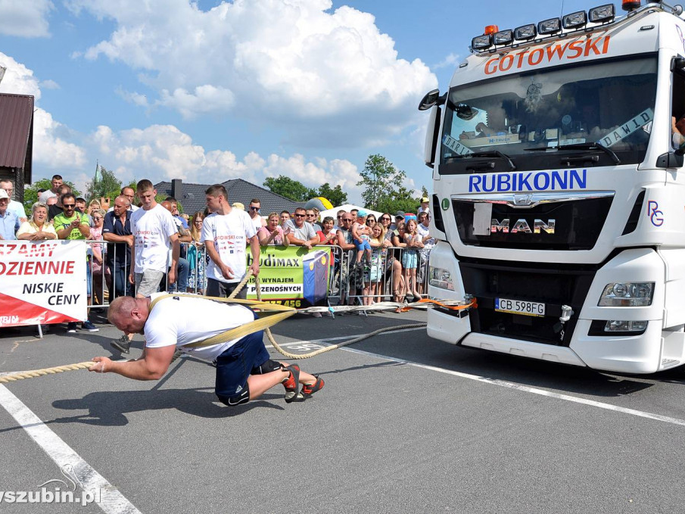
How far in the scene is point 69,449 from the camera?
3.87 meters

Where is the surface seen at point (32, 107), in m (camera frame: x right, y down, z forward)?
(-15.49, -7.45, 29.68)

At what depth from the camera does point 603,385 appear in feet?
18.7

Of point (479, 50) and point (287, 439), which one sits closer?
point (287, 439)

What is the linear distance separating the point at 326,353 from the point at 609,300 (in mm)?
3276

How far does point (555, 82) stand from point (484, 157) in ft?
3.25

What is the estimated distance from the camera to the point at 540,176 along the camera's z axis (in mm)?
5535

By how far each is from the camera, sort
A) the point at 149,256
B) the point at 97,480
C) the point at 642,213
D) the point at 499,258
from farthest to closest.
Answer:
the point at 149,256
the point at 499,258
the point at 642,213
the point at 97,480

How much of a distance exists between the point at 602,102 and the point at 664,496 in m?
3.54

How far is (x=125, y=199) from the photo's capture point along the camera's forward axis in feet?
28.4

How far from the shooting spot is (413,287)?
1241cm

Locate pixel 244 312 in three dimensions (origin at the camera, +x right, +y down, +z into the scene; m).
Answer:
(-0.75, 0.42, 4.50)

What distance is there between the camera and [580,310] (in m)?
5.31

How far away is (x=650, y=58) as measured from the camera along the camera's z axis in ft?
17.0

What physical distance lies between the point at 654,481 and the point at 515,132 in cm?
357

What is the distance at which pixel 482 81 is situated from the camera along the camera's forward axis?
6.35 m

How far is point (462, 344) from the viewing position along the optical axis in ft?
20.3

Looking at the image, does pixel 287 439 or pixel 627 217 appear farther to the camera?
pixel 627 217

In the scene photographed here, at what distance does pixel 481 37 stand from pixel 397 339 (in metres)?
3.99

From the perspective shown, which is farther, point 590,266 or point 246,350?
point 590,266

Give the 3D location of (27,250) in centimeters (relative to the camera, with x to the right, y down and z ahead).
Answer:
(-421, -9, 795)

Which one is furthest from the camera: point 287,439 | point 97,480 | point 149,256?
point 149,256

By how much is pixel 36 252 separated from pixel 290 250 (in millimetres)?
3942
